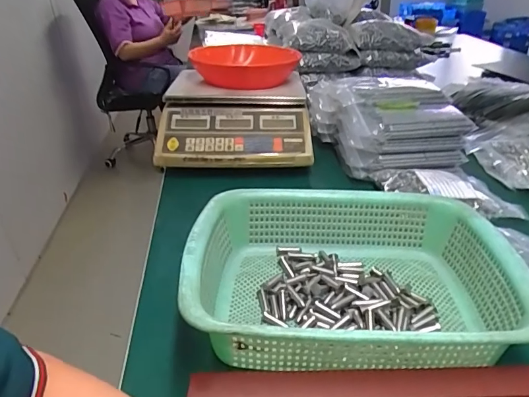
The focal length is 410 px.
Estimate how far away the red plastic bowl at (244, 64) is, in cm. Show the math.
Edge pixels: (188, 58), (301, 58)
True size ≈ 22.3 cm
Size in pixels = 301 - 188 = 113 px
Depth = focal length × true size / size in pixels = 410 × 22.3 / 113 = 80.9 cm
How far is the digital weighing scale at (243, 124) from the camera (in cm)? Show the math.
Edge pixels: (158, 123), (310, 122)
True size ≈ 28.3 cm
Size in pixels = √((310 - 158)² + (123 - 122)²) = 152 px
Depth = focal length × true size / size in pixels = 410 × 28.3 / 152 = 76.3 cm
